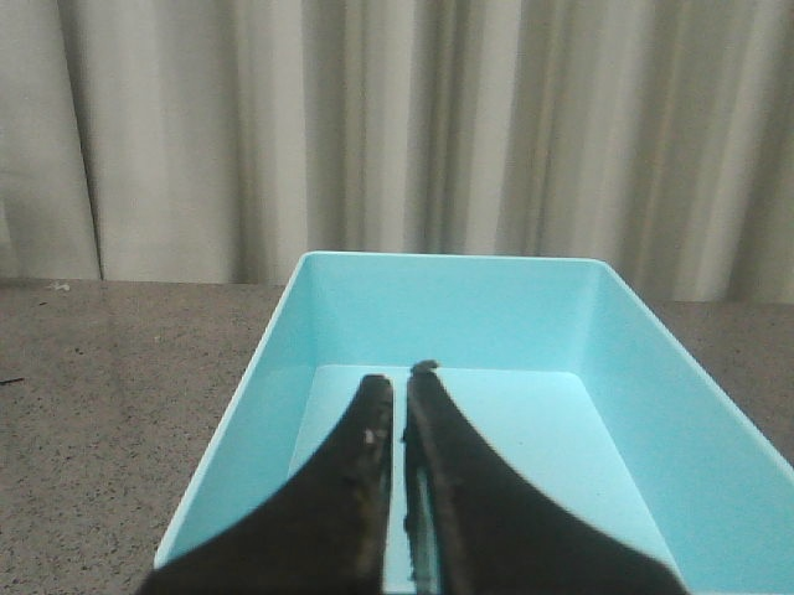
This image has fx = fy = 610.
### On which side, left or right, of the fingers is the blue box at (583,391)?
right

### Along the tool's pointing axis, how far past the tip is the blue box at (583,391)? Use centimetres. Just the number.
32.2

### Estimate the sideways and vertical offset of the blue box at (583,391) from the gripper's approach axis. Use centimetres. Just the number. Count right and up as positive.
[15.1, -18.5]

